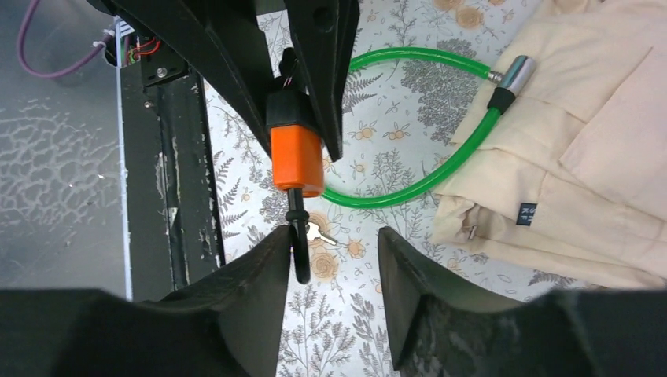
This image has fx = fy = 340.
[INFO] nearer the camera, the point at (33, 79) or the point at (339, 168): The point at (339, 168).
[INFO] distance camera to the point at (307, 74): 13.4 cm.
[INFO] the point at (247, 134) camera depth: 42.8 cm.
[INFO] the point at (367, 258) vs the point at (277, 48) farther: The point at (277, 48).
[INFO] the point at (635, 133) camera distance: 27.4 cm.
